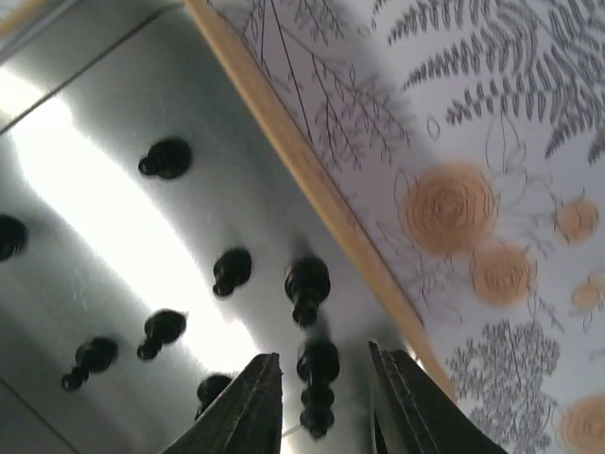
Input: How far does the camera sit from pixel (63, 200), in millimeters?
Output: The camera is 173 mm from pixel (63, 200).
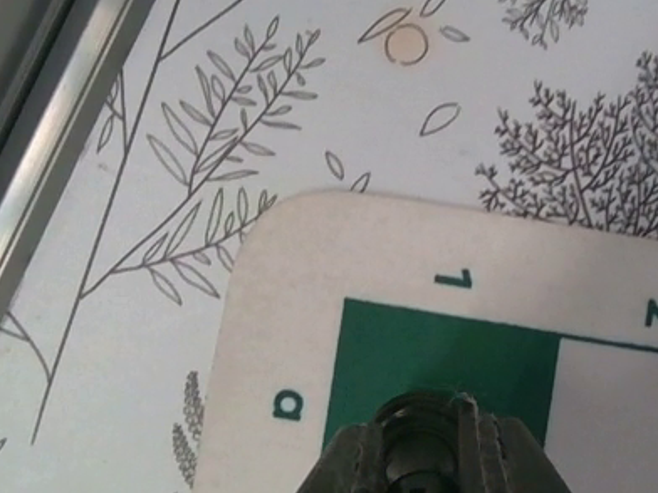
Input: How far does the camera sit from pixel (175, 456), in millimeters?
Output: The camera is 129 mm from pixel (175, 456).
